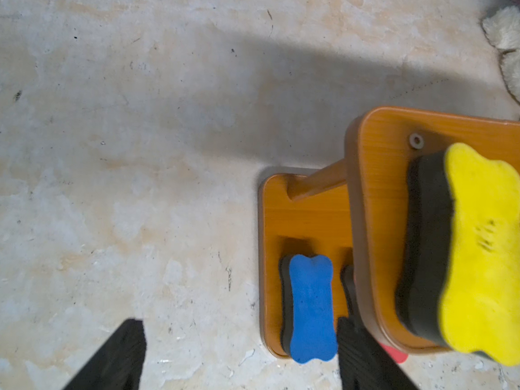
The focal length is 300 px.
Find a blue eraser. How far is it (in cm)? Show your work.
Location: (309, 341)
Edges: (283, 310), (332, 307)
Span in pixels = √((332 - 283)² + (310 - 307)²) = 49 px
Physical span ≈ 3.7 cm
Distance from the camera = focal length · physical span / span in pixels = 300 · 3.7 / 49 = 22.7 cm
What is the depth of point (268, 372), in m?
0.23
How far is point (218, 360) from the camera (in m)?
0.23
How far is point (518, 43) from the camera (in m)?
0.37
